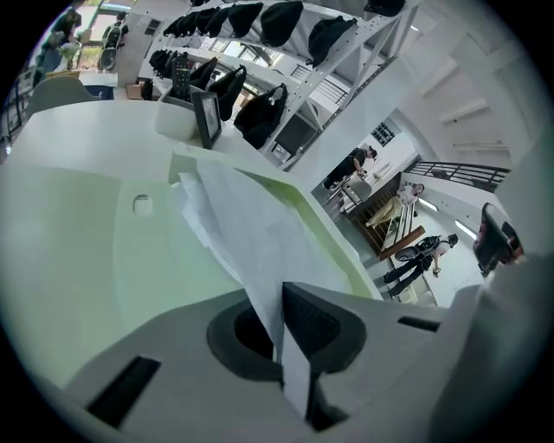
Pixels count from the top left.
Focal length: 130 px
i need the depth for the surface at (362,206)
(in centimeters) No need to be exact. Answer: 246 cm
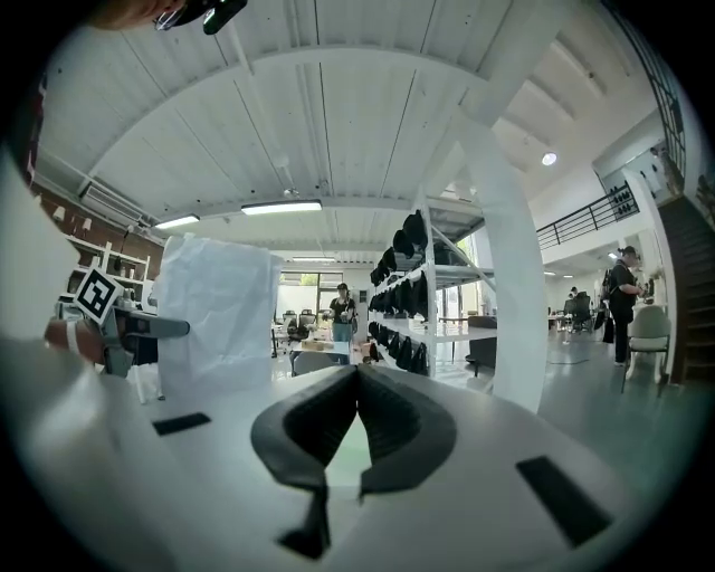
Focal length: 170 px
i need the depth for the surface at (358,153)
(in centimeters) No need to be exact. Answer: 161 cm
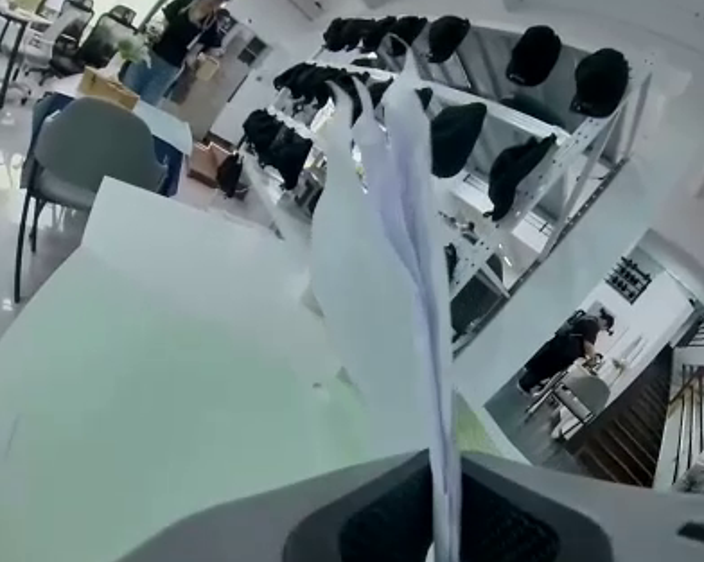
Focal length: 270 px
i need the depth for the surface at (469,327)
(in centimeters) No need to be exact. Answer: 124 cm
